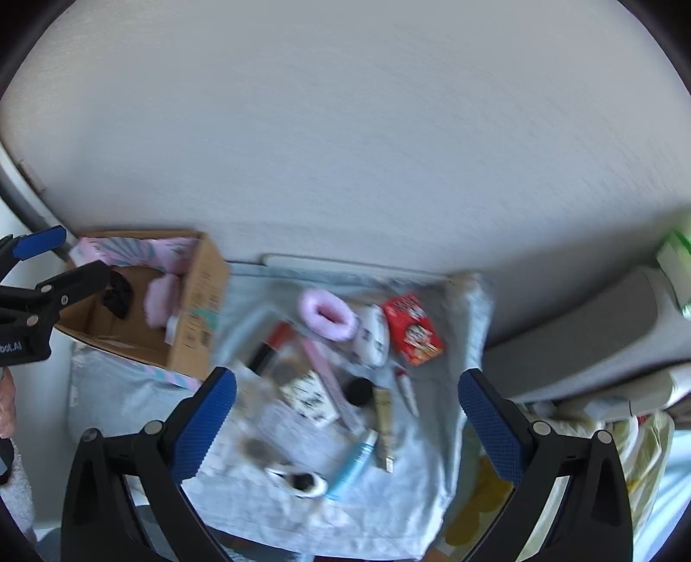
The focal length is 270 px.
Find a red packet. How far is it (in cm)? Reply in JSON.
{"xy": [413, 336], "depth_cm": 30.5}
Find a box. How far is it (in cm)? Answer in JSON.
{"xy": [178, 356], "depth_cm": 23.6}
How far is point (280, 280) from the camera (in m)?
0.357
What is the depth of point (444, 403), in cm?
29.9
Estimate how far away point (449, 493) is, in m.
0.254
